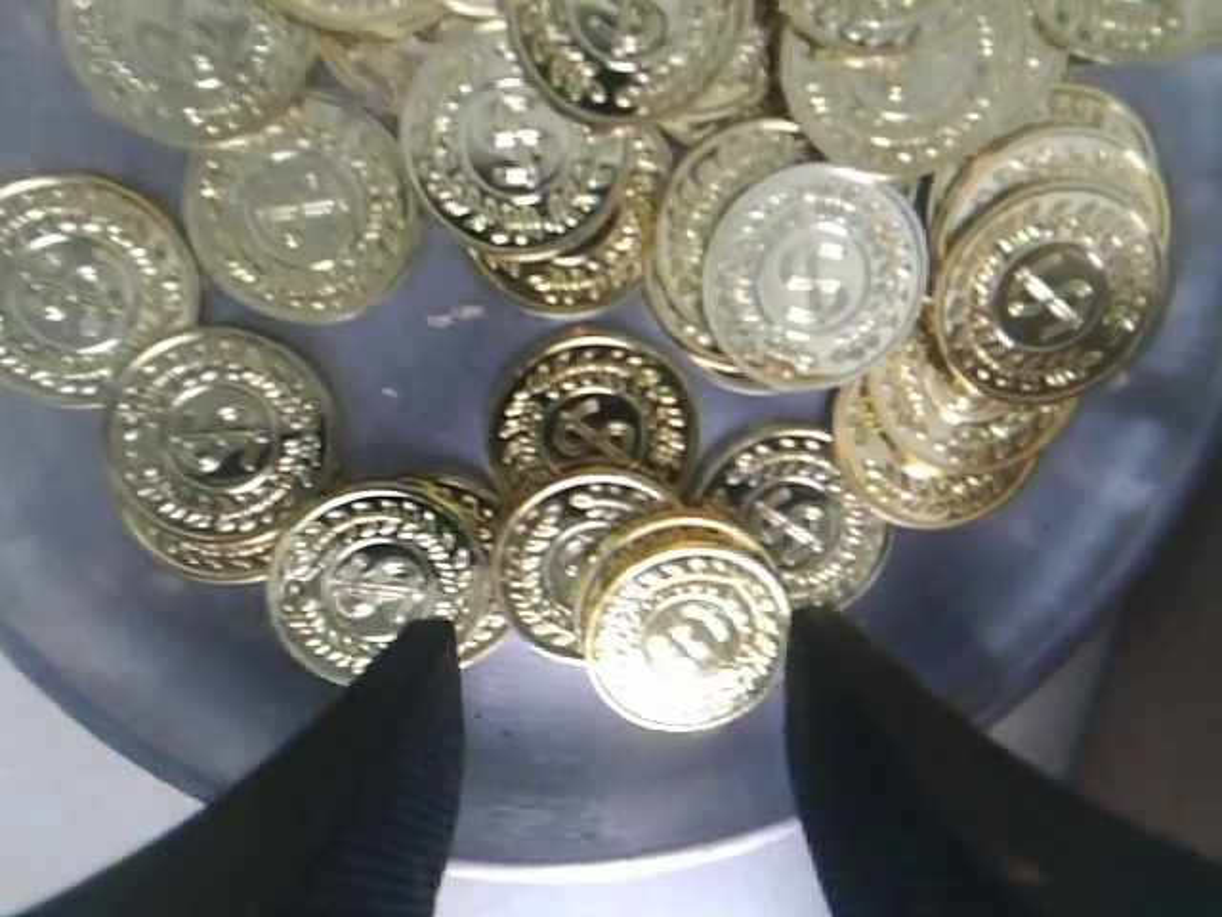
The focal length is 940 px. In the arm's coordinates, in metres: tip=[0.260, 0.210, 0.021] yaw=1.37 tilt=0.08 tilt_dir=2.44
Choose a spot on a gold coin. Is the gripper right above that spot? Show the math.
Gold coin: pixel (913, 495)
Going straight down, the gripper lands at: (608, 582)
Gap right in the image ≈ 0.048 m
Gap up in the image ≈ 0.013 m
Image right, in the arm's axes = (cos(yaw), sin(yaw)) = (cos(1.37), sin(1.37)) = (0.199, 0.980)
Image up, in the arm's axes = (-sin(yaw), cos(yaw)) = (-0.980, 0.199)
Move = gap right · image right + gap up · image up = 0.048 · (0.199, 0.980) + 0.013 · (-0.980, 0.199) = (-0.003, 0.050) m
Goal = tip + move = (0.260, 0.210) + (-0.003, 0.050) = (0.257, 0.260) m
Length of the move = √((-0.003)² + 0.050²) = 0.050 m
Lined up (within 0.02 m)? 0.050 ≥ 0.02, so no
